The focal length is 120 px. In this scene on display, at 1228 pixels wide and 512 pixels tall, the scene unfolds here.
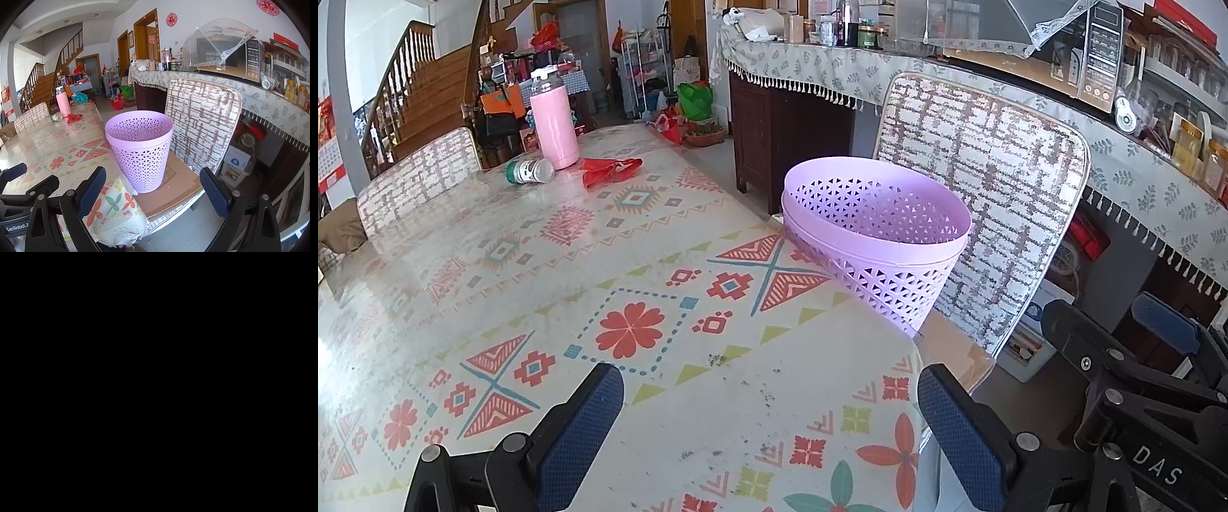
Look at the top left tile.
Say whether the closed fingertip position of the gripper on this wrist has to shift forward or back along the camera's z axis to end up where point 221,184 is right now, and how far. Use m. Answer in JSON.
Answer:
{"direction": "back", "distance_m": 0.054}

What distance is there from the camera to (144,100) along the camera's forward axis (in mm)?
1586

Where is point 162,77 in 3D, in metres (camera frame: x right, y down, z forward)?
(0.097, -0.560, 1.084)

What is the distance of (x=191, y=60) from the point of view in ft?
2.539

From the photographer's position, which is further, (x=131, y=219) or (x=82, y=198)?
(x=131, y=219)

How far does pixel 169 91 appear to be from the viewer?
2.096 feet

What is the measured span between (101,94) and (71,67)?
69.23 inches

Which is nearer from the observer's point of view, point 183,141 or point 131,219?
point 131,219

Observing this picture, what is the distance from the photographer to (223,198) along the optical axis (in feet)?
0.202

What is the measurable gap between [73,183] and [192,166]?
0.549m

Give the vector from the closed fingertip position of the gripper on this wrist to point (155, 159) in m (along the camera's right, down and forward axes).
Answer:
(0.005, 0.034, 0.188)

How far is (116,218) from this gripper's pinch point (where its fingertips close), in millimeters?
151

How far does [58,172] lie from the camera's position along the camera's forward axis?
0.217 meters

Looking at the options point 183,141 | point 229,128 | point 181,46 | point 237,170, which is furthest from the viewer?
point 181,46

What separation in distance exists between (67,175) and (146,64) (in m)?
1.760

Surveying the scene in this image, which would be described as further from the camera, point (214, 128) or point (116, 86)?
point (116, 86)

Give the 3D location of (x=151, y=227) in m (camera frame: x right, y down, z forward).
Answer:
(-0.003, 0.350, 0.343)

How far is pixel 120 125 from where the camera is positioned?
0.429 m

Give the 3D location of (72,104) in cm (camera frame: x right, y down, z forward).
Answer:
(-185.5, -69.1, 225.0)

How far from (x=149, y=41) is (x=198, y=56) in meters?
2.351

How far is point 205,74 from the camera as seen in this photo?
0.731m

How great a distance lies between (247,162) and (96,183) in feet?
3.110

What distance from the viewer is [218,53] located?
0.461 metres

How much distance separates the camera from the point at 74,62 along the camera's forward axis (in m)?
3.193

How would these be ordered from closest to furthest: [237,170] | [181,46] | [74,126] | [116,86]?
[74,126] → [237,170] → [181,46] → [116,86]

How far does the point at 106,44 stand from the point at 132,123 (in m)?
5.210

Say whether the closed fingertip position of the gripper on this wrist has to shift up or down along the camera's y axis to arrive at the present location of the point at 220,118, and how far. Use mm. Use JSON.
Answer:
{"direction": "up", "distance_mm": 95}
